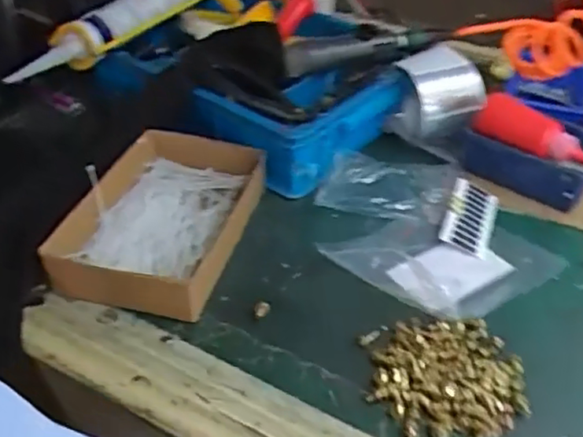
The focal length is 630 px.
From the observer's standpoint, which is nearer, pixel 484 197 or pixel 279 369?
pixel 279 369

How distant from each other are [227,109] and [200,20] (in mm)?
317

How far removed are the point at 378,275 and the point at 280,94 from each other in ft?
0.81

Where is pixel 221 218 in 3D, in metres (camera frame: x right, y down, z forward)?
(-0.070, 0.000, 0.628)

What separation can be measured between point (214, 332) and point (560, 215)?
0.39m

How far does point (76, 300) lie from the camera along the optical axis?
0.56 m

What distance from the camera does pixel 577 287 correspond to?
574 mm

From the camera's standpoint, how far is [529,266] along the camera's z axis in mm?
588

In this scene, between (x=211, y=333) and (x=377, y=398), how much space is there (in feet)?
0.48

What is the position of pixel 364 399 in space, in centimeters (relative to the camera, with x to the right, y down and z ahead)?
(5.6, 13.8, 47.8)

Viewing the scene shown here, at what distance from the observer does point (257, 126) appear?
2.144 feet

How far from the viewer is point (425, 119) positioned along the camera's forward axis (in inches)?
28.73

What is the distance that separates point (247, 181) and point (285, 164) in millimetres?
49

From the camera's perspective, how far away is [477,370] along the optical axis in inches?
19.12

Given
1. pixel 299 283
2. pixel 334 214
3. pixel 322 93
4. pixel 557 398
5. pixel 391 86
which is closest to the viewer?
pixel 557 398

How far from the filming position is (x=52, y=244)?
53.7 cm

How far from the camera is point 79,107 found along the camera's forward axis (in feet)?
2.67

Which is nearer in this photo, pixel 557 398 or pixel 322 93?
pixel 557 398

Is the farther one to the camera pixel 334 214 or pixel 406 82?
pixel 406 82

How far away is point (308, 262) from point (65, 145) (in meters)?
0.32

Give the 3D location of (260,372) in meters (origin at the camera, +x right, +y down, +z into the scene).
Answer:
(-0.025, 0.124, 0.501)

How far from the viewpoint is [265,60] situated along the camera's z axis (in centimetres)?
69.5

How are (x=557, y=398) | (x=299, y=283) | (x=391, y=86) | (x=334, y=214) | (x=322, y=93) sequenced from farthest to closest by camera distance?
1. (x=322, y=93)
2. (x=391, y=86)
3. (x=334, y=214)
4. (x=299, y=283)
5. (x=557, y=398)
